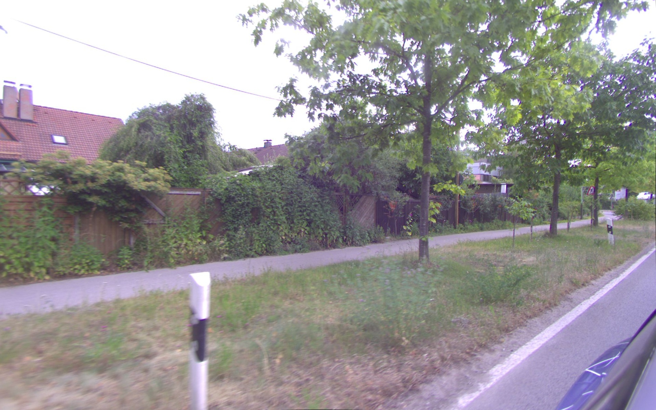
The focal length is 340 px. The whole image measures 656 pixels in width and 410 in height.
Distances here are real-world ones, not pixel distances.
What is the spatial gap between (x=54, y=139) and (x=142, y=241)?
23574 millimetres

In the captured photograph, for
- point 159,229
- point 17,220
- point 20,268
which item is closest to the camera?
point 20,268

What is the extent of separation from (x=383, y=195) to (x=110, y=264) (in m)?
9.35

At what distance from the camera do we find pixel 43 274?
6789mm

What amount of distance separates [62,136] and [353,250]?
24.2 meters

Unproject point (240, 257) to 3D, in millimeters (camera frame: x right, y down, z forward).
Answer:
(-2294, 1486, 9324)

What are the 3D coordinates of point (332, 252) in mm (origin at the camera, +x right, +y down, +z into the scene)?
(288, 1500, 10284)

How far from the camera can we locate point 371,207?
1441 centimetres

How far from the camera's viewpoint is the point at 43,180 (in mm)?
7133

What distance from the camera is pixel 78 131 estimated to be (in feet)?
82.6

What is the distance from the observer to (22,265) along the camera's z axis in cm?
675

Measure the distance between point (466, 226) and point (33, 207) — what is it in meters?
18.1

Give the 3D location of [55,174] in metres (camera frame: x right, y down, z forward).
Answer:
(-5.87, -0.56, 7.42)

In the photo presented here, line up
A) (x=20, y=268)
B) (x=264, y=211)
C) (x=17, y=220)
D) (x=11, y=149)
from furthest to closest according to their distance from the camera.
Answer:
(x=11, y=149) → (x=264, y=211) → (x=17, y=220) → (x=20, y=268)

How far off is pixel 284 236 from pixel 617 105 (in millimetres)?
11511

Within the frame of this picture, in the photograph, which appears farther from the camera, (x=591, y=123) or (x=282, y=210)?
(x=591, y=123)

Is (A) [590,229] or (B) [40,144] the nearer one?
(A) [590,229]

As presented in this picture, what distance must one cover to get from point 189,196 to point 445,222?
12.8 meters

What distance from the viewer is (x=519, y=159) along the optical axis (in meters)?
14.8

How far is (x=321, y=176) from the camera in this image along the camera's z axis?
1288 centimetres

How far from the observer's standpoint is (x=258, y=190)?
10.8 metres

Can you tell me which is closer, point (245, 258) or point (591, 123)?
point (245, 258)

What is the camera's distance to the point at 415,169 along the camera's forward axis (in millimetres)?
20883
